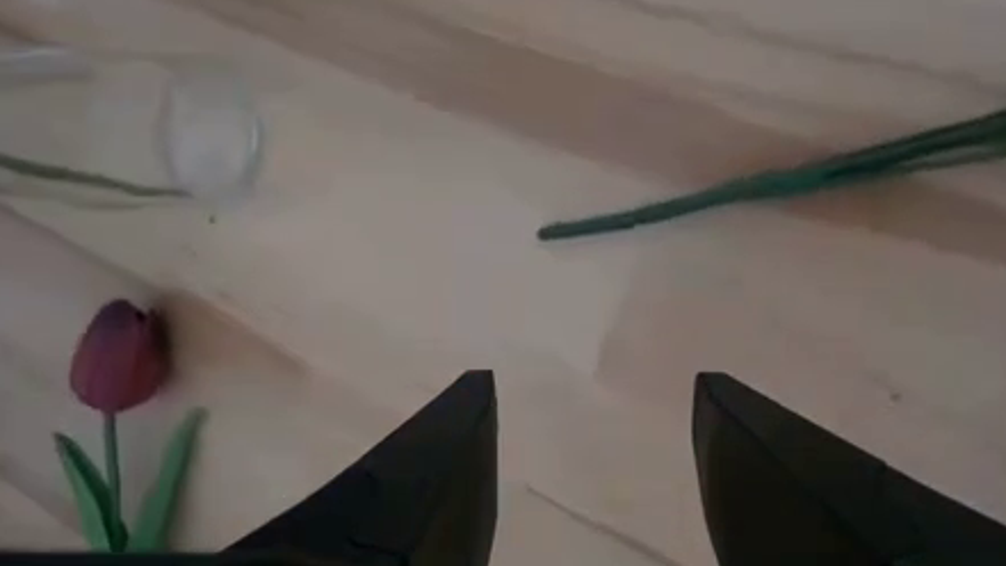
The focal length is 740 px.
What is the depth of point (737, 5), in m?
0.212
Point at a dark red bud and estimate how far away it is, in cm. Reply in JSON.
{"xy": [122, 357], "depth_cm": 28.8}
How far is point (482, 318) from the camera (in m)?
0.256
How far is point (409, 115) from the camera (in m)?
0.256
